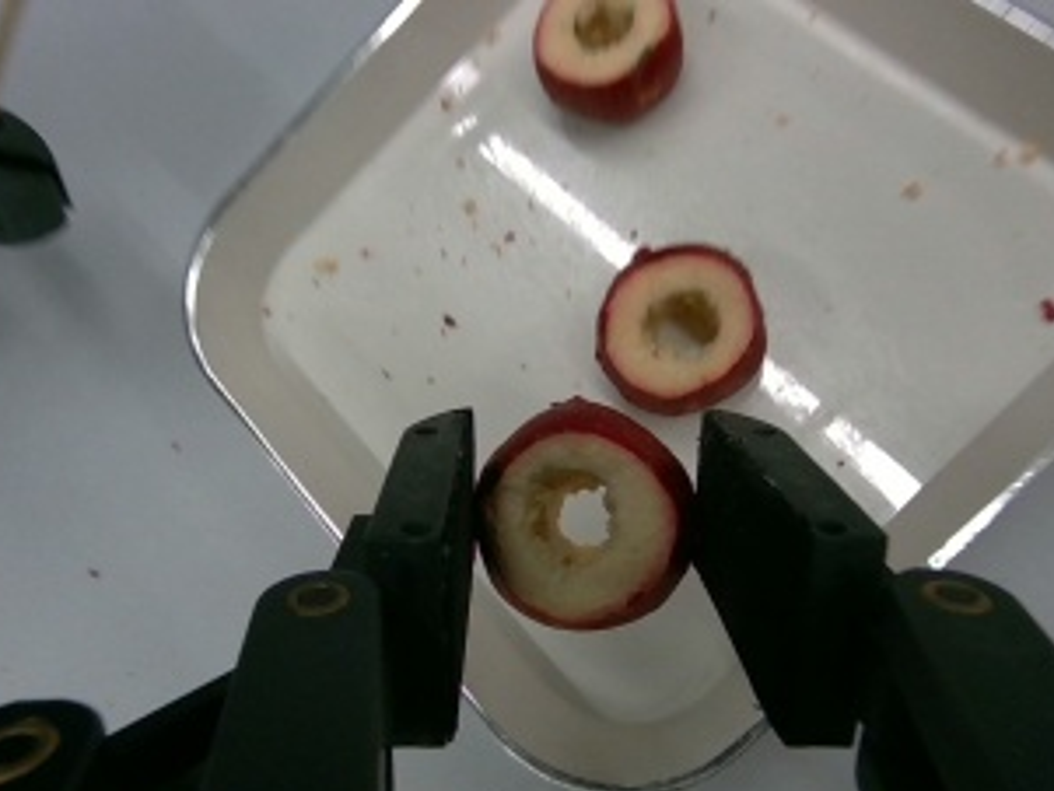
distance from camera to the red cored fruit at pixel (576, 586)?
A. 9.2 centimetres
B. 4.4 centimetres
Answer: A.
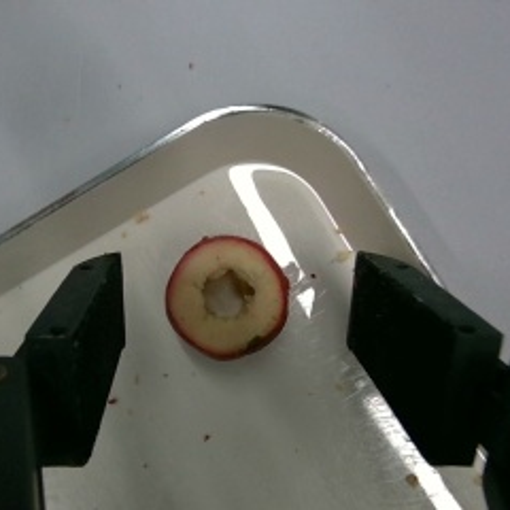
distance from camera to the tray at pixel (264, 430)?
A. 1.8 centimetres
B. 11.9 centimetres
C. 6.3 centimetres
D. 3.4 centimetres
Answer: B.
